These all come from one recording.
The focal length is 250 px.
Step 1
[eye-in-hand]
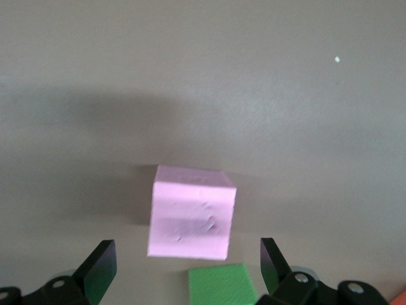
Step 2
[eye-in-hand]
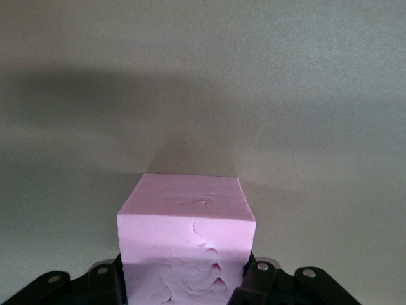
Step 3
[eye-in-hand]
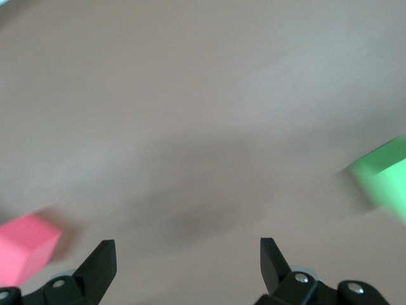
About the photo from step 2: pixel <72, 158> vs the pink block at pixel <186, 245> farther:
pixel <72, 158>
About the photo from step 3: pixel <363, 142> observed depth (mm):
294
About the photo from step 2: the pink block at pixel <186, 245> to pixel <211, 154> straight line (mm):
67
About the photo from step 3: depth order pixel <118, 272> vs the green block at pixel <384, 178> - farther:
pixel <118, 272>
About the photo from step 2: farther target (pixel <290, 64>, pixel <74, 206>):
pixel <74, 206>
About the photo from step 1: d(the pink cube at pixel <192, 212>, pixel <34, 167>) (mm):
158
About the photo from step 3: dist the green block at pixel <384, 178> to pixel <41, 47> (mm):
447
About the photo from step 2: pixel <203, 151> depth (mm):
160
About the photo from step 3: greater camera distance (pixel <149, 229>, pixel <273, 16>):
pixel <149, 229>
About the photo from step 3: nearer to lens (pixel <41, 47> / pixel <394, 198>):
pixel <394, 198>
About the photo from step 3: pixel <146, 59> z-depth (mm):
314
